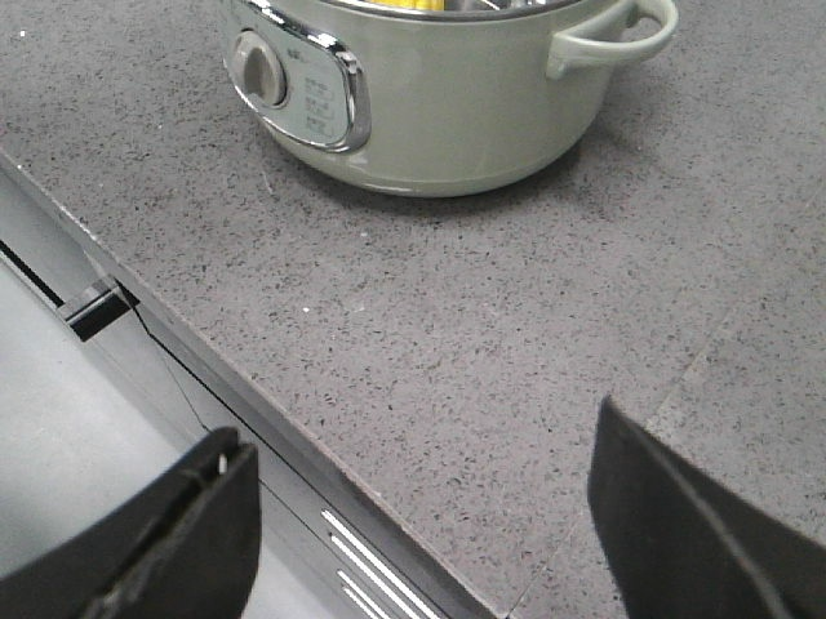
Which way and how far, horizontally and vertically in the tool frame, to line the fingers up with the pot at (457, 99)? right 20 millimetres, then up 50 millimetres
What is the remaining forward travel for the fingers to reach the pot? around 240 millimetres
